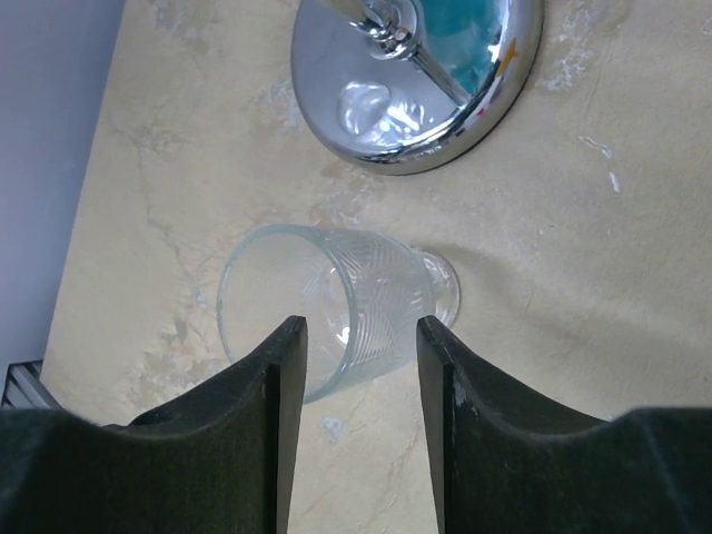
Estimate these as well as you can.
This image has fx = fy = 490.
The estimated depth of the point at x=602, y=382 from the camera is 22 cm.
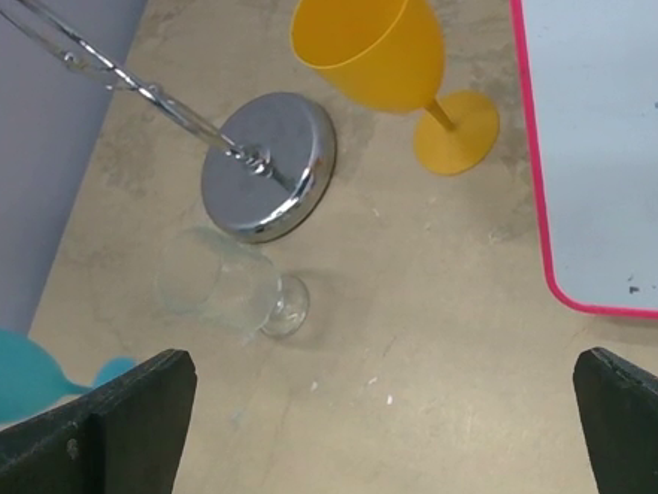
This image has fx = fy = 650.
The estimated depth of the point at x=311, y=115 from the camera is 60 cm.
